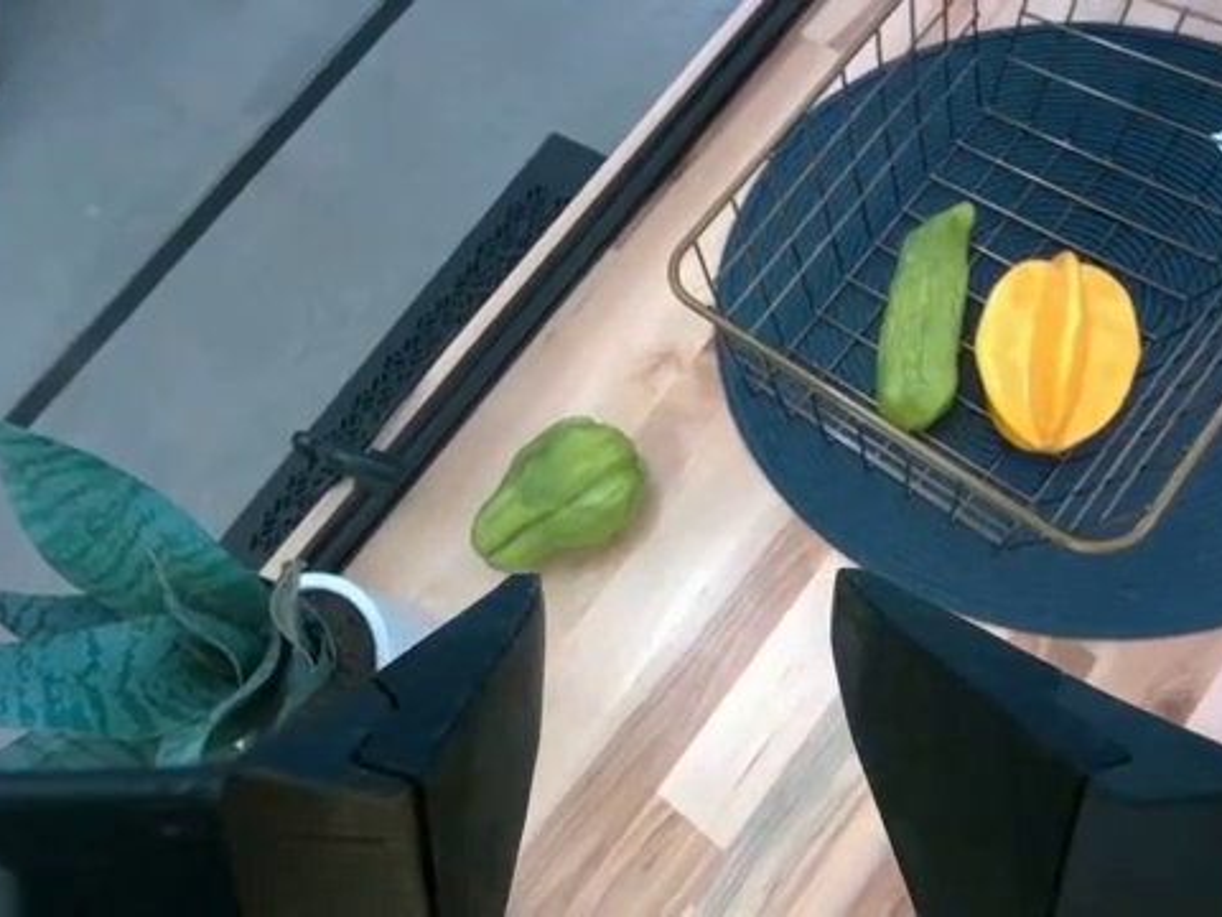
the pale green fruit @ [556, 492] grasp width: 6.7 centimeters
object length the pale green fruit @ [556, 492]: 10.1 centimeters
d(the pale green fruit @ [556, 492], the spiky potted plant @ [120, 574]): 19.9 centimeters
